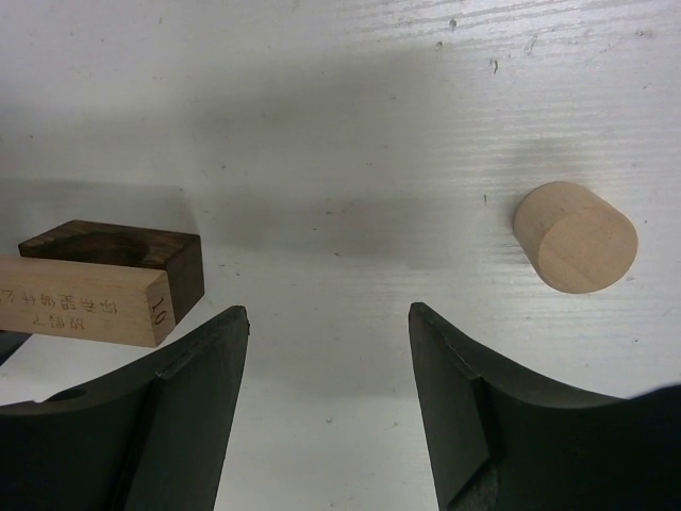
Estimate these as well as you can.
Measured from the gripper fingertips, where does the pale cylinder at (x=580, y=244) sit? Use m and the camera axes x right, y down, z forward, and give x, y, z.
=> [0.075, -0.023, -0.027]
